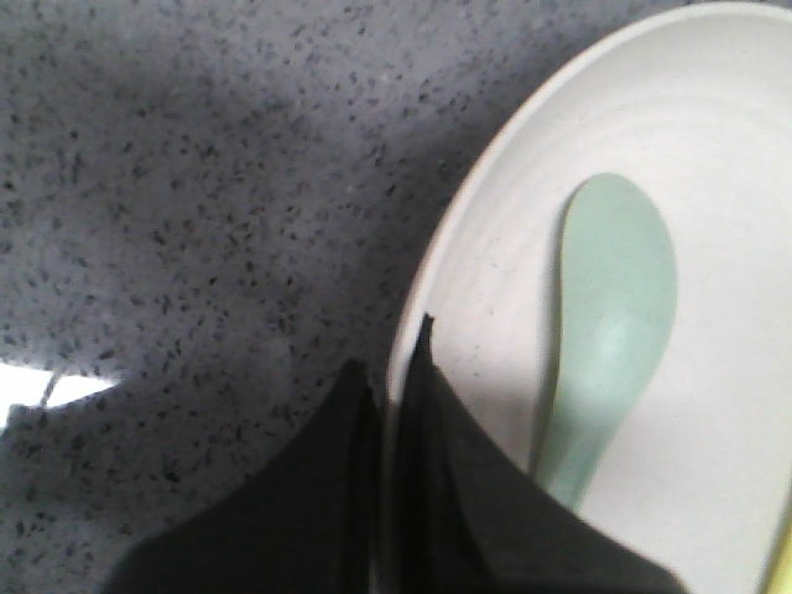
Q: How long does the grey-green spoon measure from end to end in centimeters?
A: 8.1 cm.
